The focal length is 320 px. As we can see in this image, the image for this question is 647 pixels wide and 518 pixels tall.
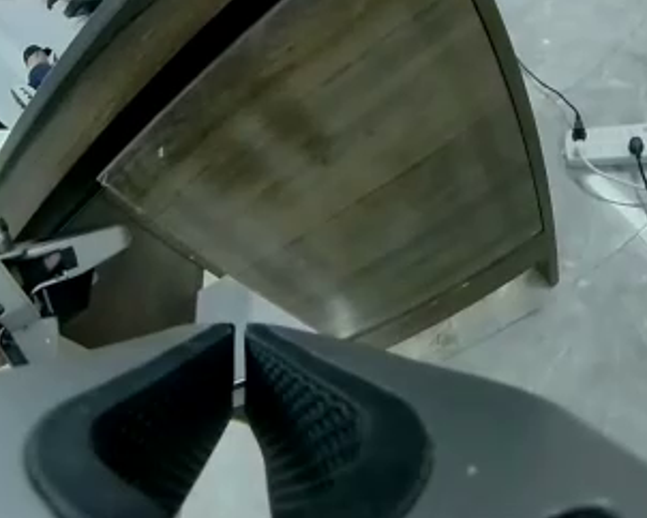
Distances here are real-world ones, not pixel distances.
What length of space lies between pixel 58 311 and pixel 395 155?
347 millimetres

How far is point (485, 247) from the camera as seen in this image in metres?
0.444

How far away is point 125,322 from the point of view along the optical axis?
1.981ft

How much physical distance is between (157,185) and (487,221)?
383mm

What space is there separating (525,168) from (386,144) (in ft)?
0.617

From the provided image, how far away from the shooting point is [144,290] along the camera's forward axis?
2.267 ft

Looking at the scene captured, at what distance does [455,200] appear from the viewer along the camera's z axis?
1.180ft

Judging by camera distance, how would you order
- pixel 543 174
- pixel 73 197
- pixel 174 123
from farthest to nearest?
pixel 543 174
pixel 73 197
pixel 174 123

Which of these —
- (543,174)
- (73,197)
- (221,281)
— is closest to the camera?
(73,197)

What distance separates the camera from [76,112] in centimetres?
19.2

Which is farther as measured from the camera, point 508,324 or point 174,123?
point 508,324

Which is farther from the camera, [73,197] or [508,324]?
[508,324]

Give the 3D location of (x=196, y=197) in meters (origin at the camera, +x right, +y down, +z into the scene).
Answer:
(-0.119, -0.055, 0.284)

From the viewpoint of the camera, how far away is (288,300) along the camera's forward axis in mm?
436

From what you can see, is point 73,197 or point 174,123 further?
point 73,197

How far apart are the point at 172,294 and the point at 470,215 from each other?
27.00 inches

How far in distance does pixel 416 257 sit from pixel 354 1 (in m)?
0.310

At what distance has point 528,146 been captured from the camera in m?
0.326

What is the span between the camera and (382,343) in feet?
1.951

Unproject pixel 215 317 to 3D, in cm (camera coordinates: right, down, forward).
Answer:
(-25.6, 15.1, 77.4)

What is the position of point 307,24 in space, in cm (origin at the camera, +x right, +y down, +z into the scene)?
(-0.4, -16.5, 19.1)

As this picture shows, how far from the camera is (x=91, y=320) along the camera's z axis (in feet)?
1.736

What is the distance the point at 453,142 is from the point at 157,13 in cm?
28.4
